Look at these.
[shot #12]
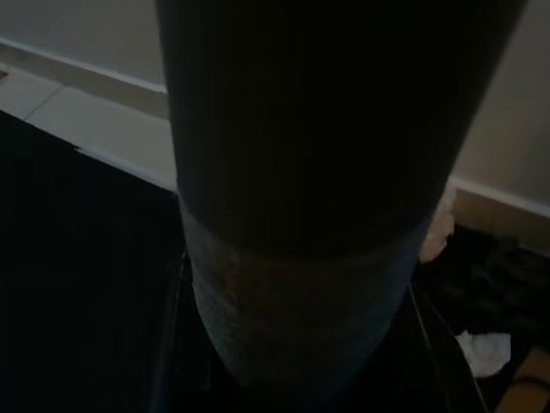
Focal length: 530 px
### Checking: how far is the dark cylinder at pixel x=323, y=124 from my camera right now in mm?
Its depth is about 47 mm.

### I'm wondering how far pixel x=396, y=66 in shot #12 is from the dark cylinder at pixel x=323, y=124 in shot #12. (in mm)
My estimate is 8 mm.

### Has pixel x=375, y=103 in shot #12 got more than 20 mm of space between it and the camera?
Yep

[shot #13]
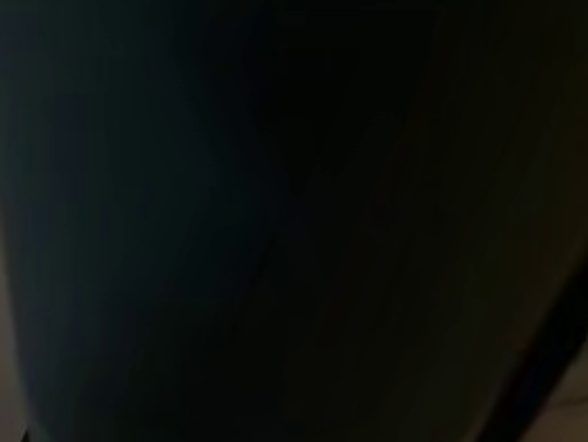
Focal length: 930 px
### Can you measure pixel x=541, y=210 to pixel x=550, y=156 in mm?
approx 3 mm

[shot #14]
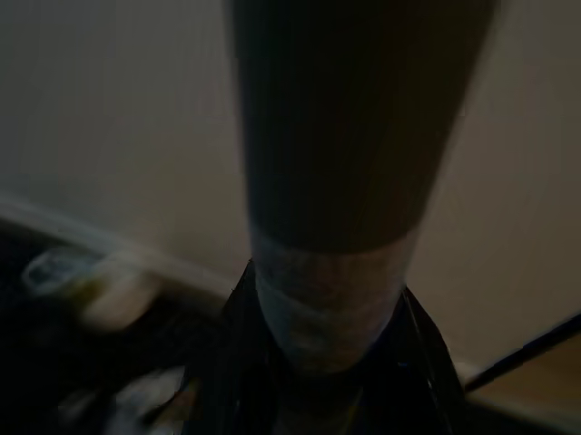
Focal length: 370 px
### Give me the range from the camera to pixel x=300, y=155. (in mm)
Around 54 mm.

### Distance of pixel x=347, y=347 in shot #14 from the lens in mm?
63 mm, roughly.

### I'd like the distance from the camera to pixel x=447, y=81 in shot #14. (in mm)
Estimated at 66 mm.

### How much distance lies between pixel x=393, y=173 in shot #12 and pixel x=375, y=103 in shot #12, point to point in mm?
About 8 mm, straight-line.

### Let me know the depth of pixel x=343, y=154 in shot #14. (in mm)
It's 52 mm away.

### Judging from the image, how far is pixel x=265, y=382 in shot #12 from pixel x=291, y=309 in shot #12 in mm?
The distance is about 12 mm.

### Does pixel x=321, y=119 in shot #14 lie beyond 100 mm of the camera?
Nope

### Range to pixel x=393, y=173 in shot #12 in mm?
50 mm.

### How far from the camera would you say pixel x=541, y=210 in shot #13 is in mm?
It's about 50 mm away.

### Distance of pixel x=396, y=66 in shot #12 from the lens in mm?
Its depth is about 43 mm.

